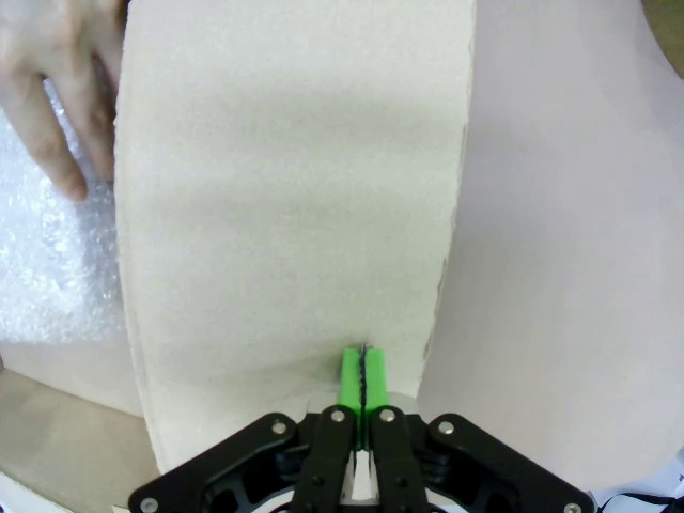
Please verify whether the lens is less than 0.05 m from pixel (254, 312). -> No
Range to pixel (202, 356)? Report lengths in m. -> Roughly 0.128 m
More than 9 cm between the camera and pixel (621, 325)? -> Yes
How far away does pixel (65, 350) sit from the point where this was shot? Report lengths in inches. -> Roughly 9.6 in
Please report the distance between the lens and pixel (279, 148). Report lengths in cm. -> Roughly 10.9 cm
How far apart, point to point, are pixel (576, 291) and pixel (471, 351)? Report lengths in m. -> Roughly 0.080 m
